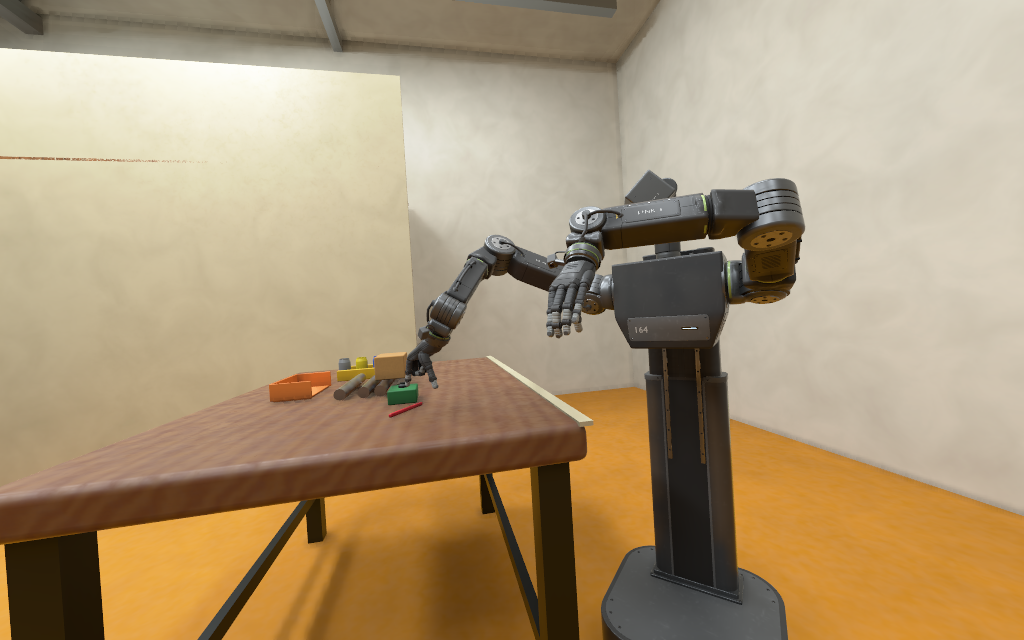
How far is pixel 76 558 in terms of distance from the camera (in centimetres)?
63.9

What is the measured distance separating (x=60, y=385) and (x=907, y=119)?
6018 mm

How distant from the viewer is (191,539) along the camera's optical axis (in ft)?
6.502

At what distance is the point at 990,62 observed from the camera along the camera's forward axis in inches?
69.69

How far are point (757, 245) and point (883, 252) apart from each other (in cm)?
244.2

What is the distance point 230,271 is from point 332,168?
1.227 metres

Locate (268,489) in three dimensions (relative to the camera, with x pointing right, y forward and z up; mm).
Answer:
(-422, 642, -294)

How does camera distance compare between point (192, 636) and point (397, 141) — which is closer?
point (192, 636)

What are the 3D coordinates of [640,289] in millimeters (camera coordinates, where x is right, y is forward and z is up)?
(337, 973, 80)

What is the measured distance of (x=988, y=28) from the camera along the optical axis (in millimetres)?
1770

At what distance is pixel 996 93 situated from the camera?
175.8 centimetres

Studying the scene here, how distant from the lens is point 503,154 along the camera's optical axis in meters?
4.815

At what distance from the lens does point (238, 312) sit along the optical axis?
10.275 ft

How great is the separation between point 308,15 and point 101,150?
8.189 feet

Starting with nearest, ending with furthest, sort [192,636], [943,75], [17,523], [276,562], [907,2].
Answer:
[17,523]
[192,636]
[276,562]
[943,75]
[907,2]

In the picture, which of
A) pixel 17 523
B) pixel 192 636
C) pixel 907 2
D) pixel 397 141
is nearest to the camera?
pixel 17 523

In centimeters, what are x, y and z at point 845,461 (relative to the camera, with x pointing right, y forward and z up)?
(220.1, 244.6, -93.4)

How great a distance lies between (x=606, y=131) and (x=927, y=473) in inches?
185.40

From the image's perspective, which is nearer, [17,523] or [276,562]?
[17,523]

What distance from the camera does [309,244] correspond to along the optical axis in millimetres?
3244

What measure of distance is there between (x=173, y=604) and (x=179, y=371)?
2.174 metres

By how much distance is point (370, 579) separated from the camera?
1.587 meters

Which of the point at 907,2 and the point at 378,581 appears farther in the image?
the point at 907,2
